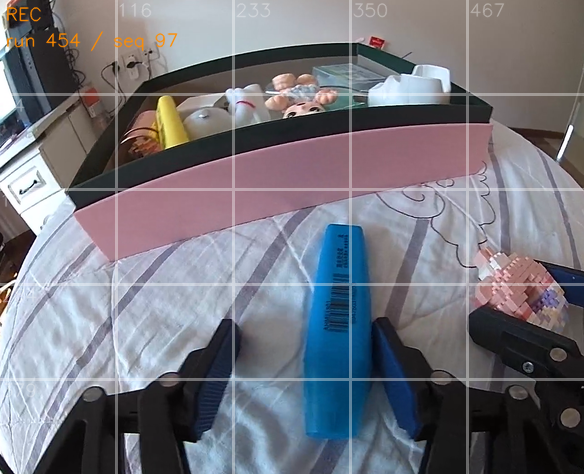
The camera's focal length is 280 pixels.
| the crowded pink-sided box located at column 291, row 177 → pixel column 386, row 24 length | 1463 mm. |
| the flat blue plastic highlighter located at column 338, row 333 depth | 101 mm. |
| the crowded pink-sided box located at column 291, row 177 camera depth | 151 mm. |
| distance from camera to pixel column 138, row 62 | 942 mm. |
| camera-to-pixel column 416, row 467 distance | 70 mm. |
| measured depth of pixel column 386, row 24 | 1050 mm. |
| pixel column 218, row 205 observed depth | 152 mm. |
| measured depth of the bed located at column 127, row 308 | 129 mm. |
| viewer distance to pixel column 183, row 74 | 277 mm. |
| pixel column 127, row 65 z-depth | 924 mm. |
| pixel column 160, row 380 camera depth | 71 mm. |
